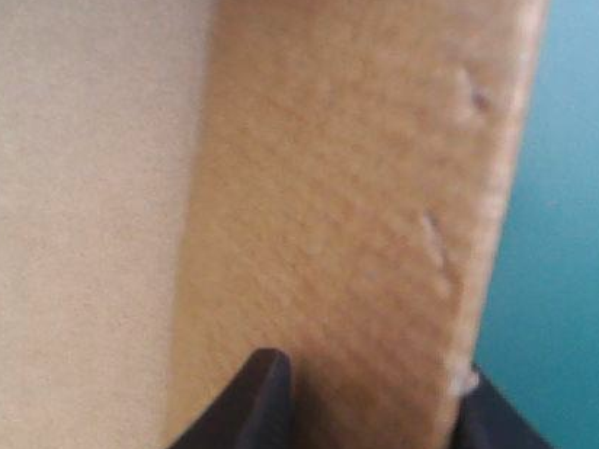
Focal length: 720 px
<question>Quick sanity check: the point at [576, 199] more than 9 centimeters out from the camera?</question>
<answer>Yep</answer>
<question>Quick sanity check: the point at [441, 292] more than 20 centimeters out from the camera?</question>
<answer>Nope</answer>
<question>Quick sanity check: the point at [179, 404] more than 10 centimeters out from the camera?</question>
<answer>Yep</answer>
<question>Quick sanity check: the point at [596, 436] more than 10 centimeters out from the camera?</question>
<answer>Yep</answer>
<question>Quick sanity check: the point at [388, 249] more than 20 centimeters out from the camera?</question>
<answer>Nope</answer>
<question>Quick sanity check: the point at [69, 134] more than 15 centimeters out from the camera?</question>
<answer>Yep</answer>
